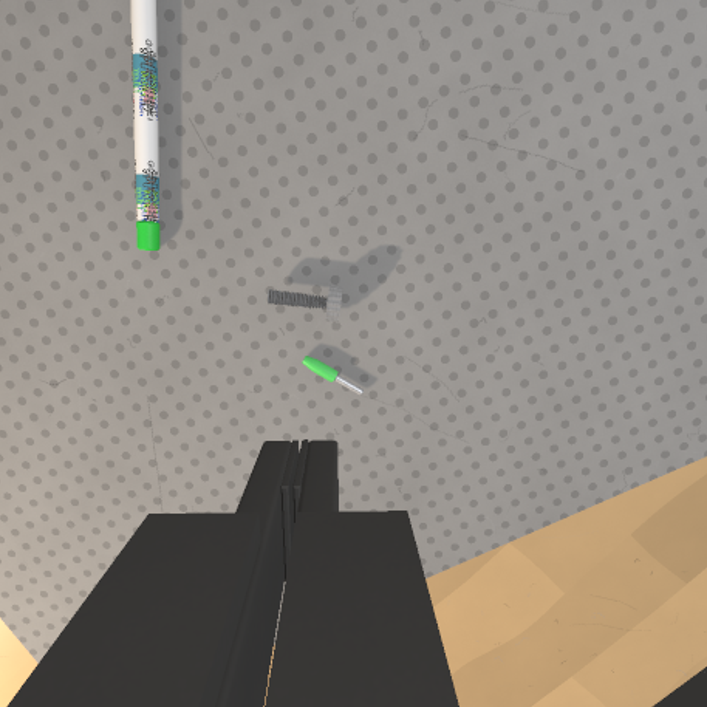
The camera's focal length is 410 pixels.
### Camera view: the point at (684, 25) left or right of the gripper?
right

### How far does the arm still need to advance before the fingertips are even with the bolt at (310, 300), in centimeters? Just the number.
11.9

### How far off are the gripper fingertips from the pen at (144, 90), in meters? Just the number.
0.196

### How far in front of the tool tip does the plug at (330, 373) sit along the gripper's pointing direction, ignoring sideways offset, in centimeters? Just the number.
12.5

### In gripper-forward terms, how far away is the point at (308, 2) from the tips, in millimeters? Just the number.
130

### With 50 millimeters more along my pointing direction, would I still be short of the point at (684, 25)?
Yes

